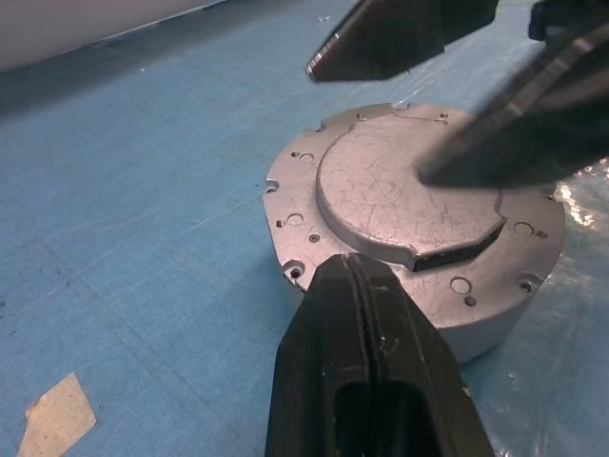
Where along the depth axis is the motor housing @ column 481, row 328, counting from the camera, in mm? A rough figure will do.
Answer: 97 mm
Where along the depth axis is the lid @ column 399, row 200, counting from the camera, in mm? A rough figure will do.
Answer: 113 mm
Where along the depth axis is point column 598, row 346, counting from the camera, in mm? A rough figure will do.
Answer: 121 mm
